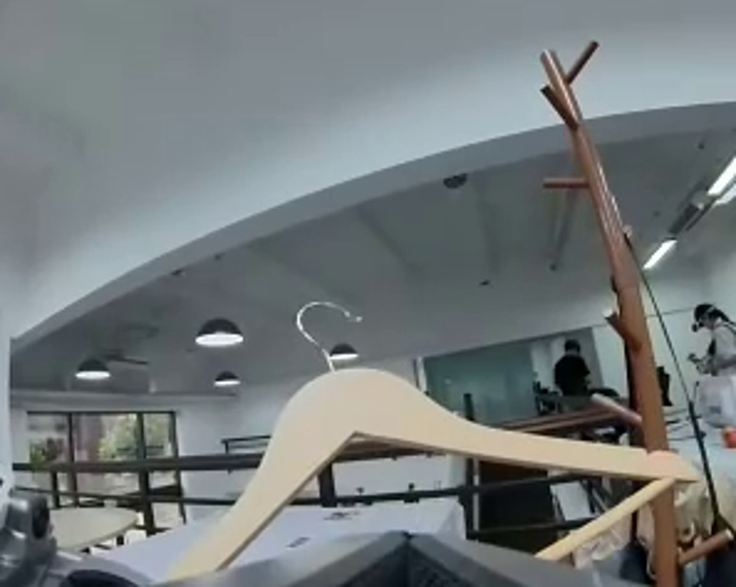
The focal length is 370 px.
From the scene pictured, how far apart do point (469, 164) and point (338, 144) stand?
617 millimetres

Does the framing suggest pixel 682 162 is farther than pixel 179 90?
Yes

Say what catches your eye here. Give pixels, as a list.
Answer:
- hanger (353, 422)

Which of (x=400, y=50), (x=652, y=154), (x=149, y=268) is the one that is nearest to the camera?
(x=400, y=50)

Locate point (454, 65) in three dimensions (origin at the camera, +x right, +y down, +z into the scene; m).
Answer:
(0.383, -1.090, 1.645)

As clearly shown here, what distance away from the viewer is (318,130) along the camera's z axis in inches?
72.10

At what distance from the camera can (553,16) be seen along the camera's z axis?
153.3 cm

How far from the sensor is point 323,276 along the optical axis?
17.135 ft

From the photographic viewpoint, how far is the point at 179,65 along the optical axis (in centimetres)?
238.0

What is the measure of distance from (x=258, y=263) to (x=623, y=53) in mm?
4153

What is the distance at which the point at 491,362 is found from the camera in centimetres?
578.4

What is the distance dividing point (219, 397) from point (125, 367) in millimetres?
1794

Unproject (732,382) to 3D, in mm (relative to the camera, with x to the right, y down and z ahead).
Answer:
(1541, 326, 1130)

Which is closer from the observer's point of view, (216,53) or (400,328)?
(216,53)

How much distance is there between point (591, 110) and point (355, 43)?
4.117 feet

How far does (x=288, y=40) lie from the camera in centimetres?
206.3

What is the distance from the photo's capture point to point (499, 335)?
5581 mm

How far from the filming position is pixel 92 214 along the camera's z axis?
98.65 inches
